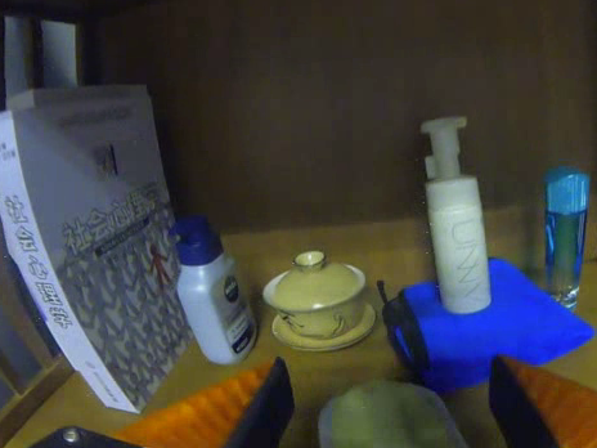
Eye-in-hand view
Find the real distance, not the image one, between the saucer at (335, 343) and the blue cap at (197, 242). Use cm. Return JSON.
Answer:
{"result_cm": 13.7}
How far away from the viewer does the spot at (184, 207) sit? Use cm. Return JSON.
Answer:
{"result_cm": 43.4}
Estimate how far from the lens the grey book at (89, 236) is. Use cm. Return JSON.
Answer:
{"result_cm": 26.3}
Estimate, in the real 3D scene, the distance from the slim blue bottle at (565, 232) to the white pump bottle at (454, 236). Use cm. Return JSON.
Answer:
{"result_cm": 9.0}
